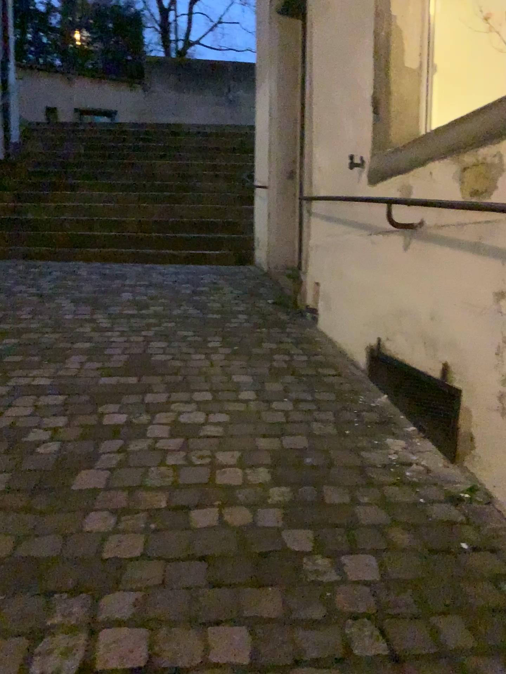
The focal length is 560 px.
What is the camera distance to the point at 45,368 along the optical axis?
2.61 m

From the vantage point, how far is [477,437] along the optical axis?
5.61ft

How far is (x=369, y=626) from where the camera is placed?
1134 mm

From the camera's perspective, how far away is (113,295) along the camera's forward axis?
4.18 metres

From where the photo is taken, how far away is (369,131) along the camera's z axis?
2.77 metres

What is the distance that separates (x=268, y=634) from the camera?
1112mm

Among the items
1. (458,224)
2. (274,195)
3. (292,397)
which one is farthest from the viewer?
(274,195)

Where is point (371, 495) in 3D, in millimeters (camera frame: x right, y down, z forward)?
(347, 481, 1623)

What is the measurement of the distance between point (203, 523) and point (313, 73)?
9.06 ft

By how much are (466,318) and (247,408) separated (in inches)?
35.0

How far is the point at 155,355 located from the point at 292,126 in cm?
289

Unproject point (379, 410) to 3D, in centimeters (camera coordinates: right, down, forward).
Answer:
(51, 32, 222)

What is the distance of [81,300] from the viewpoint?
157 inches

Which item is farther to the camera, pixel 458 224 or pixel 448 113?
pixel 448 113

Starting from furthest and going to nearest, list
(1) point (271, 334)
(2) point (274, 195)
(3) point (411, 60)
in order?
1. (2) point (274, 195)
2. (1) point (271, 334)
3. (3) point (411, 60)

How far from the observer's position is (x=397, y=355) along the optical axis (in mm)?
2289

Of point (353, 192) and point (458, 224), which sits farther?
point (353, 192)

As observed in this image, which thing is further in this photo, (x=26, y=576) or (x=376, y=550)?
(x=376, y=550)

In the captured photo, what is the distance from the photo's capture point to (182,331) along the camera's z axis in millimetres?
3250

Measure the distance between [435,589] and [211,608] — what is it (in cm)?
50

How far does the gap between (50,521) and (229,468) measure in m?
0.54

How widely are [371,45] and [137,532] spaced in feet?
7.55

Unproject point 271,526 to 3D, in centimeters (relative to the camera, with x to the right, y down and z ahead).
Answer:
(5, 52, 146)
